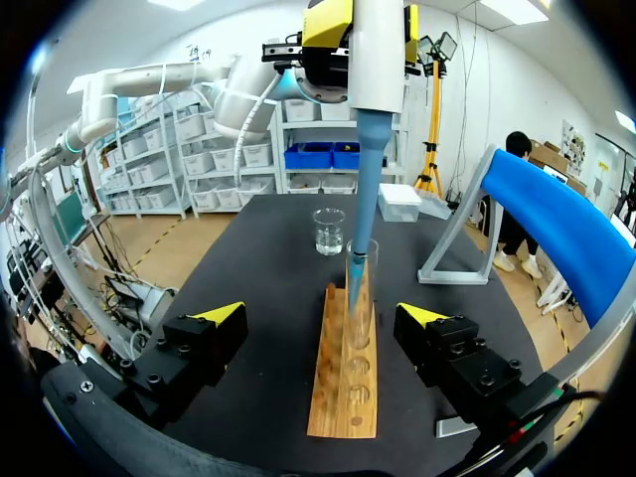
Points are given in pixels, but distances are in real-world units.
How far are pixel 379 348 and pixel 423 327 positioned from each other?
22.3 cm

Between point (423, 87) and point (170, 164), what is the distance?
2973 millimetres

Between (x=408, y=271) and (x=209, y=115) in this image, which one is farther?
(x=209, y=115)

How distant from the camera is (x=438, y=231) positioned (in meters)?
0.513

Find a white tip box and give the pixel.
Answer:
(399,202)

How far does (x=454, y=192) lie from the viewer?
2285 millimetres

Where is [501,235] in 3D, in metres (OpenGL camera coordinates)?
(1.318, -0.022, -1.126)

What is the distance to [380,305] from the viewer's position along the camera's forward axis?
12.94 inches

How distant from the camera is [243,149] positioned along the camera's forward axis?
1837 millimetres

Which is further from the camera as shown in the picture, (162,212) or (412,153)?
(162,212)

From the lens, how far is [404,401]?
18.4 centimetres

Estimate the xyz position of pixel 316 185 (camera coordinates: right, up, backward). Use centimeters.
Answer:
(-5.9, 48.4, -214.1)

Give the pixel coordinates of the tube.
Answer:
[360,273]

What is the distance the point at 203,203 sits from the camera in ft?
6.953

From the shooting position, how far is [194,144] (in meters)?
2.241

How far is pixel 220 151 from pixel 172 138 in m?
0.844

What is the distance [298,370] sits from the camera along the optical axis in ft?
0.779

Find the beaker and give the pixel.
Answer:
(328, 232)

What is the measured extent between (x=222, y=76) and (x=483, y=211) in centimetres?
167.7

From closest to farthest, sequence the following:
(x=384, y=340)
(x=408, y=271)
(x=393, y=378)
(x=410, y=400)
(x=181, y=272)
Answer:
(x=410, y=400) < (x=393, y=378) < (x=384, y=340) < (x=408, y=271) < (x=181, y=272)
